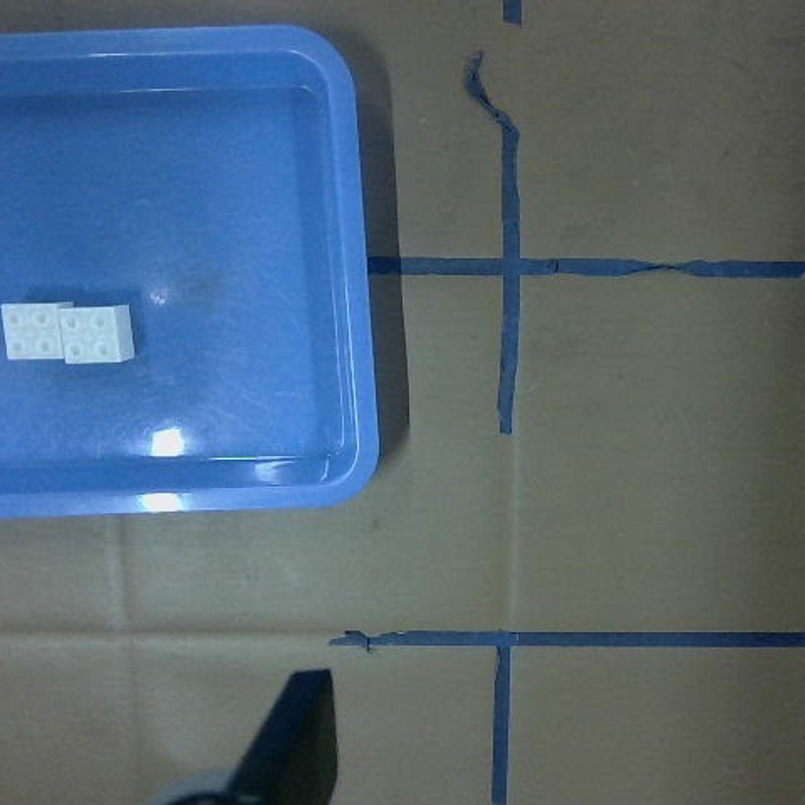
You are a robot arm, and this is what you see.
- the block @ [98, 336] side relative to gripper (left/right): Left.
- the block @ [98, 336] approach-axis distance ahead of gripper: 293 mm.
